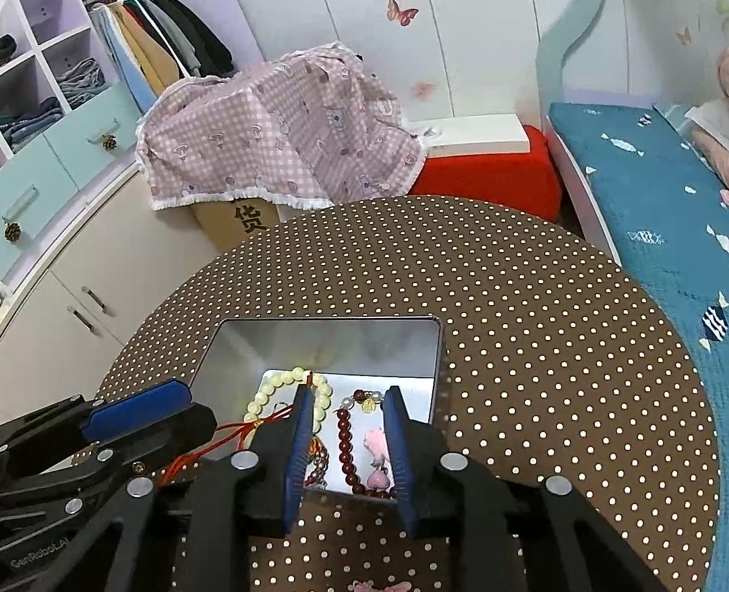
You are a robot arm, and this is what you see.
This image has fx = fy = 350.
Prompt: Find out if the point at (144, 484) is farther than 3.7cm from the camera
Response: yes

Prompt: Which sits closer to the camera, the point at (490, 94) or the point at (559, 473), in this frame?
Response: the point at (559, 473)

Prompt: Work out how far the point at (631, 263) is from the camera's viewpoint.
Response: 56.3cm

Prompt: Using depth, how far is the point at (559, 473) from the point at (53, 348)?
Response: 100.6cm

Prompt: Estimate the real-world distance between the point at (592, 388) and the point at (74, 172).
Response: 121.0cm

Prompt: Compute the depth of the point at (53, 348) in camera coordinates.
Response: 61.2cm

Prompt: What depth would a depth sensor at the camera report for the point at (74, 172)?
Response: 71.5cm

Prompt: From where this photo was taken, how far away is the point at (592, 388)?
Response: 18.3cm

